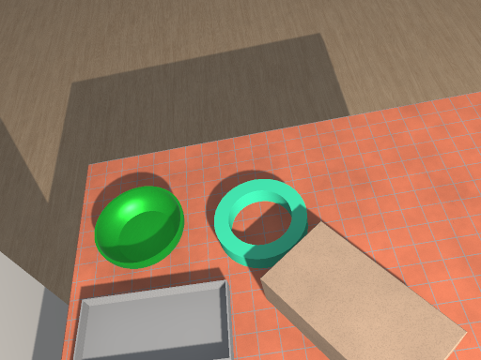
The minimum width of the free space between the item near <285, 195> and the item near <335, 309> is 1.4 cm.
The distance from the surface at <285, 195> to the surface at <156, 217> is 16.8 cm.
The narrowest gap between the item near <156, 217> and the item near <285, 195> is 3.6 cm.
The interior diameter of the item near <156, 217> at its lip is 10.5 cm.
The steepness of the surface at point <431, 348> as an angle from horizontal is 0 deg.
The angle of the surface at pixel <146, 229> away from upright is 90 deg.
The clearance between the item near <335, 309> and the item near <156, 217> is 11.7 cm.
